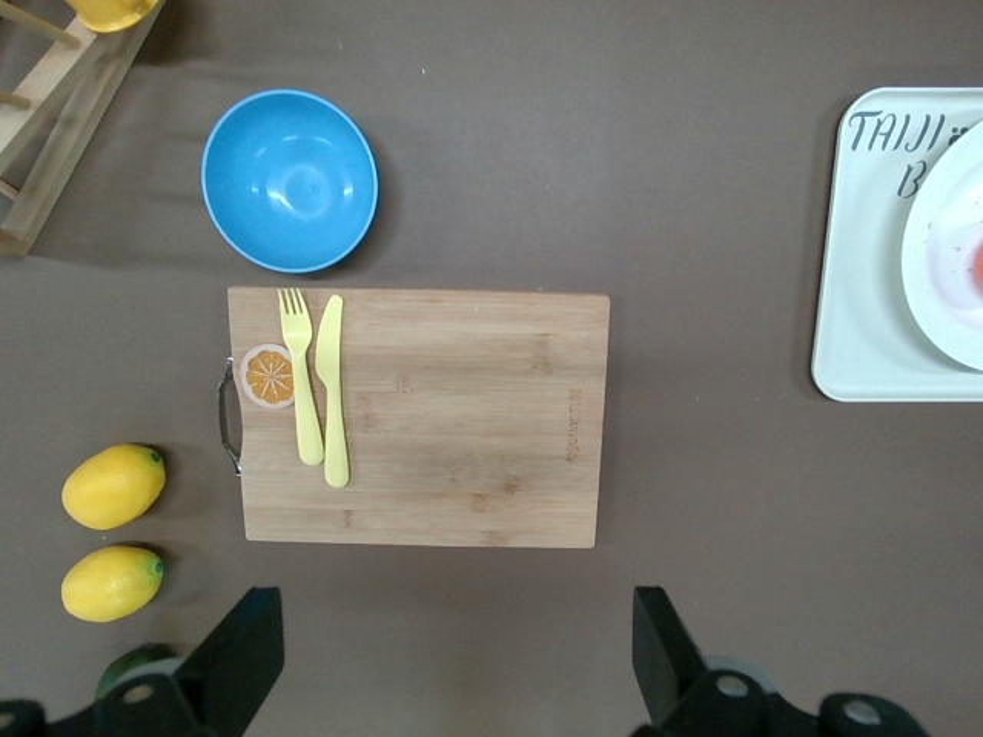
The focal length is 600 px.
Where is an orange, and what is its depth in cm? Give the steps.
Pixel: (268, 369)
Opposite edges: (266, 344), (266, 407)
Span in the image = 407 - 344 = 63 px
Real span: about 5.6 cm
Distance = focal length * real span / span in the image = 600 * 5.6 / 63 = 53.3 cm
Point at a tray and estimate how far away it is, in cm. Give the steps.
Pixel: (871, 352)
Opposite edges: (897, 88), (897, 399)
Span in the image = 399 - 88 = 311 px
Real span: about 26.5 cm
Distance = focal length * real span / span in the image = 600 * 26.5 / 311 = 51.1 cm
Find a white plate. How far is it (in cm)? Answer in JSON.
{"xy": [943, 231], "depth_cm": 50.7}
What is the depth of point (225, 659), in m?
0.119
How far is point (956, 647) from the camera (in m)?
0.593
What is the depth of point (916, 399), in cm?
53.6
